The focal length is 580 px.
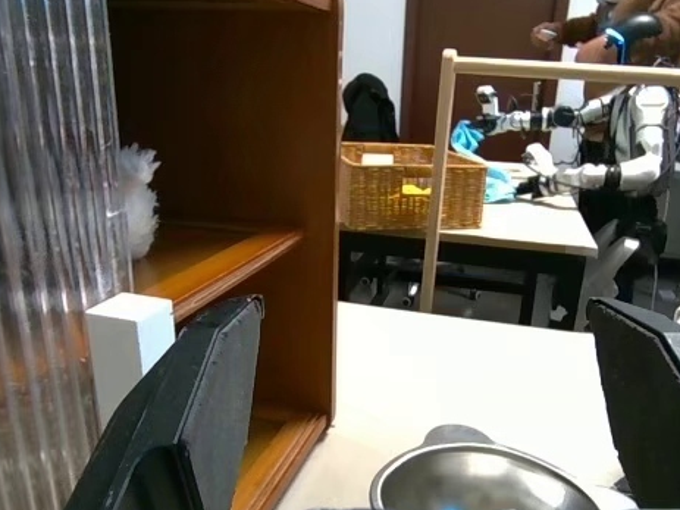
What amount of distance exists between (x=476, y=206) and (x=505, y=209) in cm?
26.1

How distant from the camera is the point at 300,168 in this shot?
0.412 metres

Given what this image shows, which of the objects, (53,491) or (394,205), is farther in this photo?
(394,205)

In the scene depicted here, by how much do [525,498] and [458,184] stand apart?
77.0cm

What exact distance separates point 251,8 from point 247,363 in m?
0.313

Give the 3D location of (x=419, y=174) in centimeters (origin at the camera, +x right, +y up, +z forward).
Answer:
(15.1, 15.1, 109.4)

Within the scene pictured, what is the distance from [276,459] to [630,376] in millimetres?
360

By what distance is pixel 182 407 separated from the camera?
0.075m

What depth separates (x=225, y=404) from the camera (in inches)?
3.47

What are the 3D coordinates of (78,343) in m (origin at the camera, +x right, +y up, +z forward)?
(-0.088, -0.030, 0.202)

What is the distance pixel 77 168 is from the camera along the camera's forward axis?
196mm

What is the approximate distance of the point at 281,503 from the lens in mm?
387

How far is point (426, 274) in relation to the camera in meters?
1.032

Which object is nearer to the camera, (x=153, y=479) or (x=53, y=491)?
(x=153, y=479)

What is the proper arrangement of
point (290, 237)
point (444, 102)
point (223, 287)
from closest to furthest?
point (223, 287), point (290, 237), point (444, 102)

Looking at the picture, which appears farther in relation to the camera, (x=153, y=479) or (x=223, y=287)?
(x=223, y=287)

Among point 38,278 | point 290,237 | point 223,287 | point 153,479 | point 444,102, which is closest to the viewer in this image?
point 153,479

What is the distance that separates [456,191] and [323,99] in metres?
0.720

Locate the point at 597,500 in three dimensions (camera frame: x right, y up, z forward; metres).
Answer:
(0.163, -0.156, 0.345)

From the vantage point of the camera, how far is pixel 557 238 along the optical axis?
1.064 metres

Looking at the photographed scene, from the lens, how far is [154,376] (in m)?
0.081

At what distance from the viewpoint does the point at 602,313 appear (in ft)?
0.339

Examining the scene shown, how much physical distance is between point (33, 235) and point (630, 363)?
0.170 m
